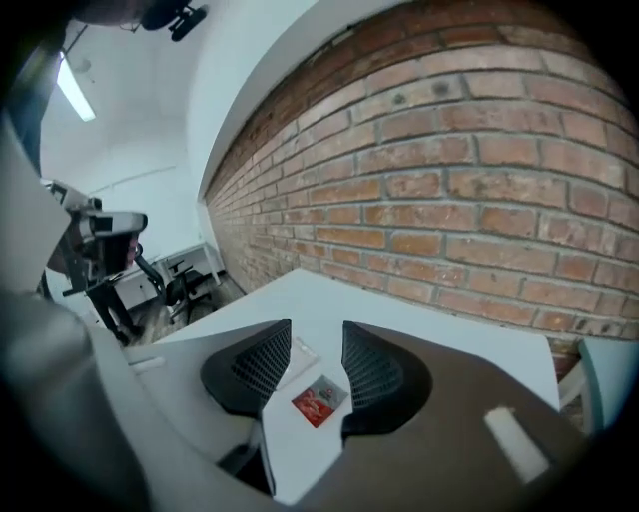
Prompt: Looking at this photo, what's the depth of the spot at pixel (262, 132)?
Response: 504 millimetres

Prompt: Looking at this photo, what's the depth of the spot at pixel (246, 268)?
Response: 1282 millimetres

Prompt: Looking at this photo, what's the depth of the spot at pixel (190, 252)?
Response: 1956 millimetres

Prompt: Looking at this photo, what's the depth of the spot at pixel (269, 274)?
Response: 910 millimetres

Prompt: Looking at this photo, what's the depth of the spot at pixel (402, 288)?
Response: 334 millimetres

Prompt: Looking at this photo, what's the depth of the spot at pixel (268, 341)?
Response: 70 millimetres

